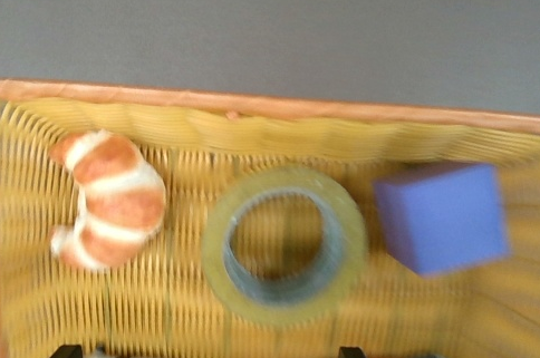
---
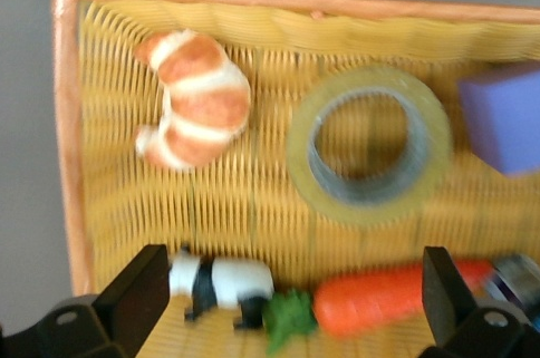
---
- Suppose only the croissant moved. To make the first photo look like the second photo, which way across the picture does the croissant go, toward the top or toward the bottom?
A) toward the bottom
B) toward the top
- B
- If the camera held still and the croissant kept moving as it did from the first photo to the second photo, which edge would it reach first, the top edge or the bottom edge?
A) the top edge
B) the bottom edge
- A
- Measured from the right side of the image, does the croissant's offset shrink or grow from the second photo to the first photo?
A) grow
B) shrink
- A
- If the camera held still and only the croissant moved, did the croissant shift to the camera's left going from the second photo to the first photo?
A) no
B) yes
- B
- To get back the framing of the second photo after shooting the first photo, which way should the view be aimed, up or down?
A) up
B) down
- B
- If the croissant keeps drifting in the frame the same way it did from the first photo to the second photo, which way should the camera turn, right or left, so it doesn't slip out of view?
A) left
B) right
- B
